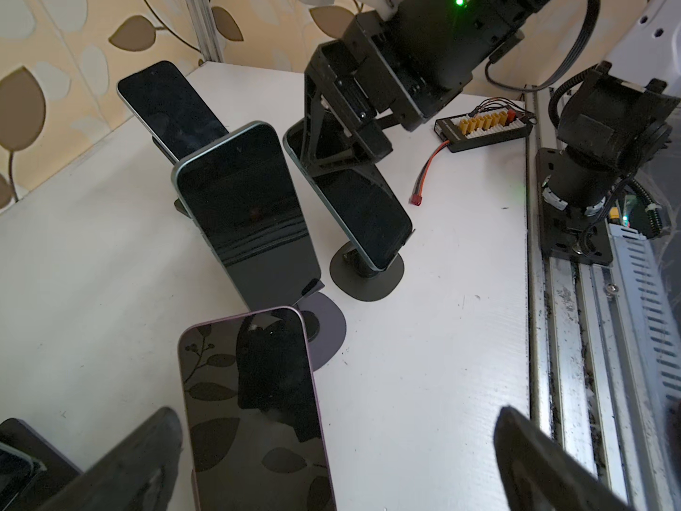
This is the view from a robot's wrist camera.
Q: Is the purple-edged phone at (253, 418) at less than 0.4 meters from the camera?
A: Yes.
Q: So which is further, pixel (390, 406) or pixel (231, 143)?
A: Pixel (390, 406).
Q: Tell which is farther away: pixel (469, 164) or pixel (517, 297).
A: Pixel (469, 164).
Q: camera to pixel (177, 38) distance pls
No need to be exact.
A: 0.69 meters.
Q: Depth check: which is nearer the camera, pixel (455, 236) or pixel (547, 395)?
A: Pixel (547, 395).
